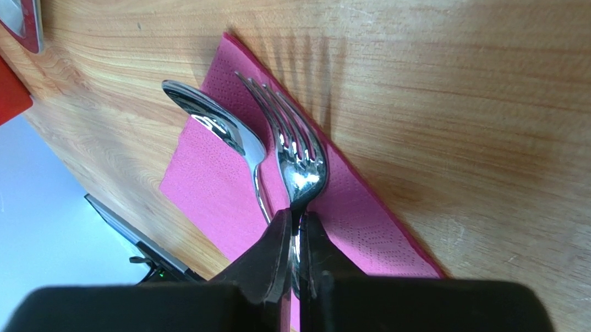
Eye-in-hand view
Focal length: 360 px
> Order point 228,81 and point 375,37 by distance to the camera: which is closest?
point 375,37
> Point 47,82: more than 20 centimetres from the lens or not? Answer yes or no.
yes
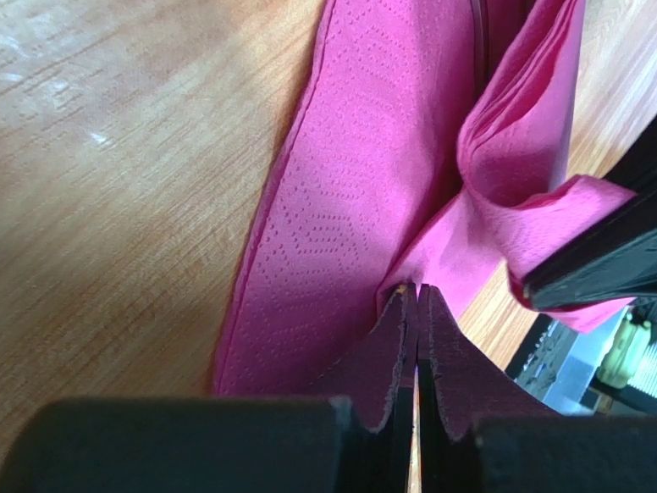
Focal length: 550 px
> Order point 134,287 and point 420,44 by distance to the camera: which is closest?
point 134,287
> Point 278,168: more than 20 centimetres from the lens or not? Answer yes or no.
no
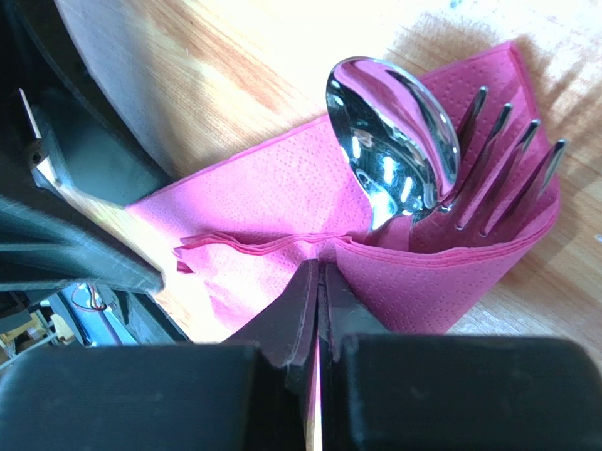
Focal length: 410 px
> Order point 170,390 and point 464,252 by distance to the camera: which is closest?
point 170,390
> Point 438,302: more than 6.1 centimetres from the lens or not? Answer yes or no.
yes
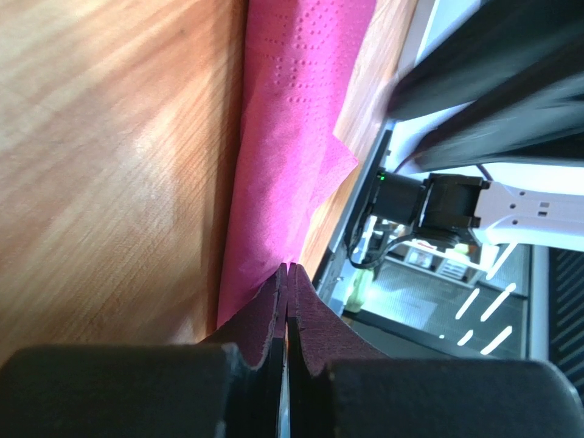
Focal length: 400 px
> Order point 97,359 and point 73,244 by distance to the camera: which is closest?
point 97,359
> Point 436,323: more than 200 centimetres from the lens or not? Answer yes or no.
yes
